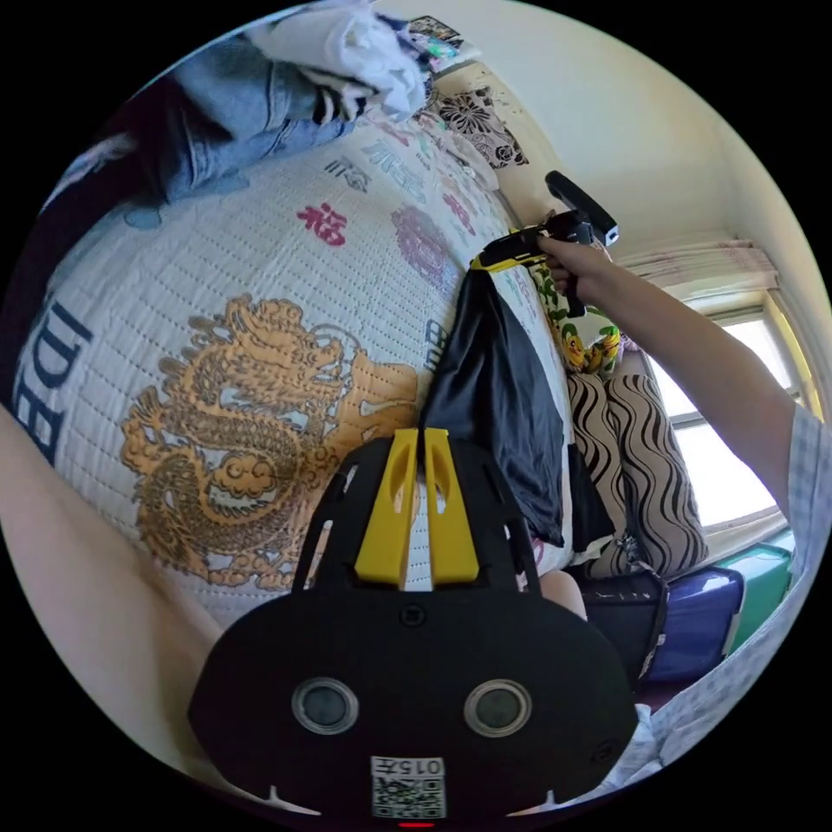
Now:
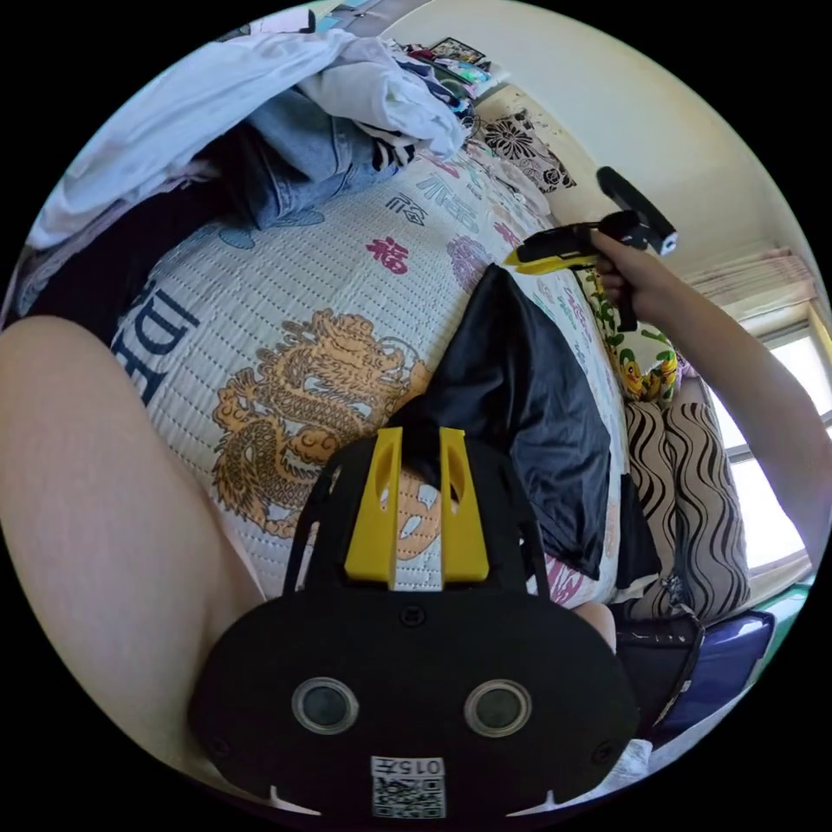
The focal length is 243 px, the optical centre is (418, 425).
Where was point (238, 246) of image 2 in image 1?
[143, 227]
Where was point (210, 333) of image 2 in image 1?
[105, 347]
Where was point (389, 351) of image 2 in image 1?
[324, 342]
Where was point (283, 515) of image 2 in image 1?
[226, 562]
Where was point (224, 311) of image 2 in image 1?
[120, 314]
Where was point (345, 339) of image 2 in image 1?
[268, 332]
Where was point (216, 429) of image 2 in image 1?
[127, 474]
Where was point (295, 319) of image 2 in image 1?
[205, 312]
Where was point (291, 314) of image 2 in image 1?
[200, 306]
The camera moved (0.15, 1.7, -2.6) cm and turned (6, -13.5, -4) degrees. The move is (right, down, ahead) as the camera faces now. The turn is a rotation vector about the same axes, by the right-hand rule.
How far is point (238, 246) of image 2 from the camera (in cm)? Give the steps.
Same point in image 1: (143, 227)
Lens distortion: too large to triangulate
Depth ~ 11.4 cm
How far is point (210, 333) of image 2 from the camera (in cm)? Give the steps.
Same point in image 1: (105, 347)
Lens distortion: too large to triangulate
Depth ~ 10.3 cm
